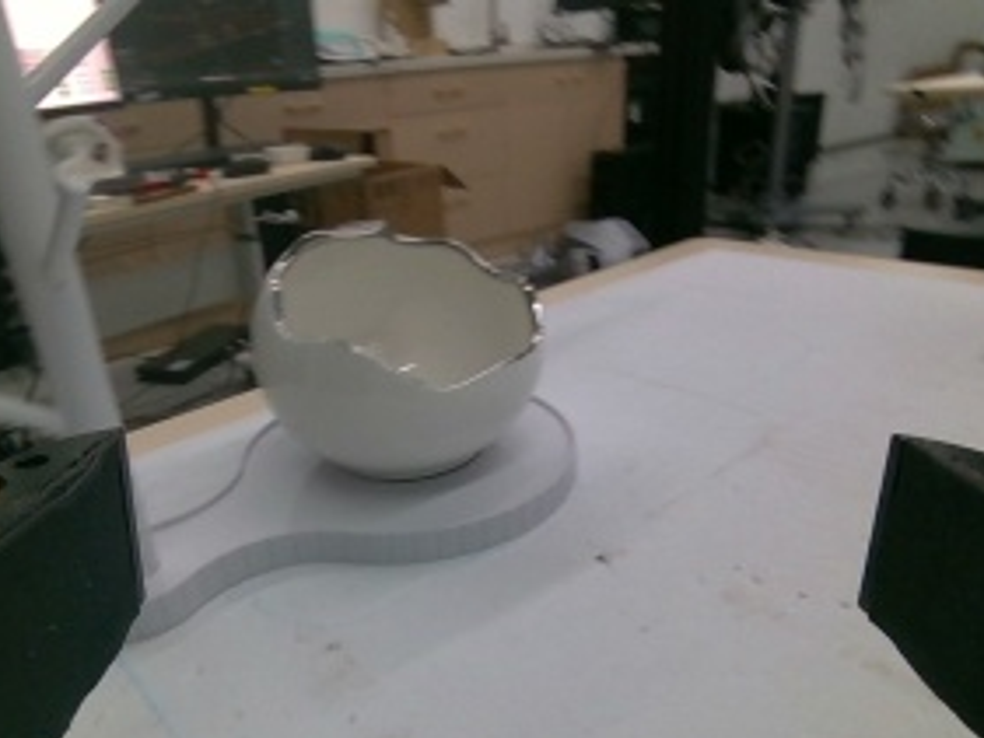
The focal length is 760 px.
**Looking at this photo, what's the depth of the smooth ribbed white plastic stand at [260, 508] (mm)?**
~339 mm

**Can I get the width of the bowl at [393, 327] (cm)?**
~12.5 cm

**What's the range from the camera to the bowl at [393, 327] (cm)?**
~40.5 cm

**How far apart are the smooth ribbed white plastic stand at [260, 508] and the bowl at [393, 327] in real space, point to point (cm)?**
~12.5 cm

